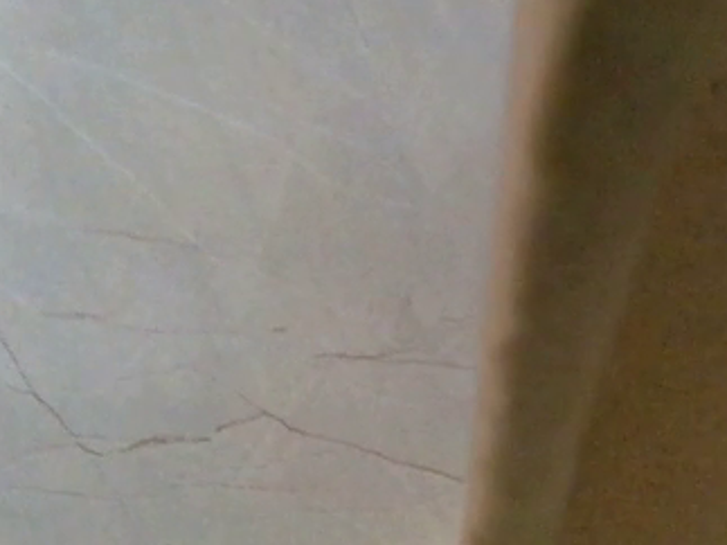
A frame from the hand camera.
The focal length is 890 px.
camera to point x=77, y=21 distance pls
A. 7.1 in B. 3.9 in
A

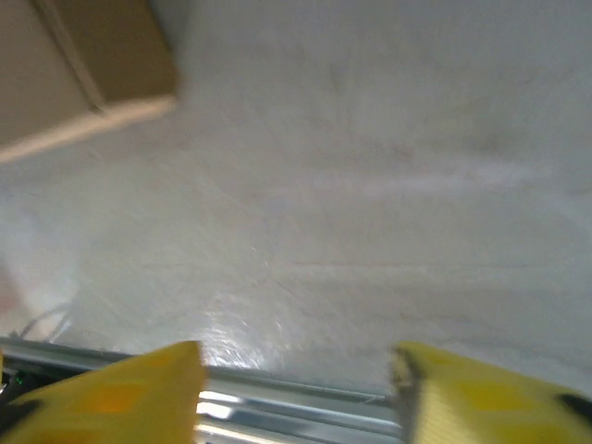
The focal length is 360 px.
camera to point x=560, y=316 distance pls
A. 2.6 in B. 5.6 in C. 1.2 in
B

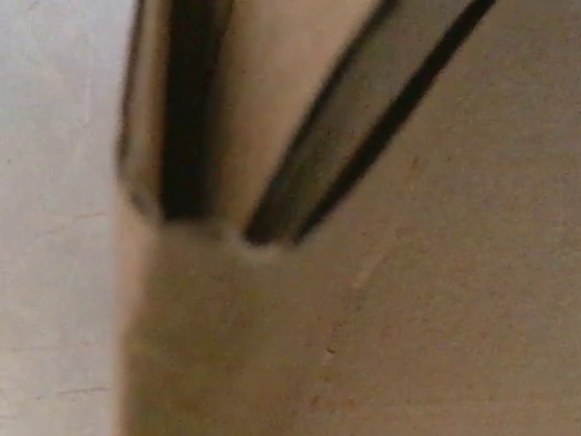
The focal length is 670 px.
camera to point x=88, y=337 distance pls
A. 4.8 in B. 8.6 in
A

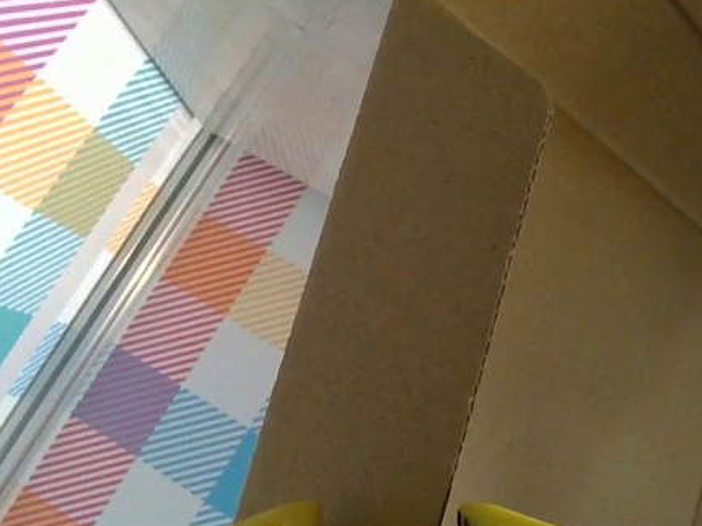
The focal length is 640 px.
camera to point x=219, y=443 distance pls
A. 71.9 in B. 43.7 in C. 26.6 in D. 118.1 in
C

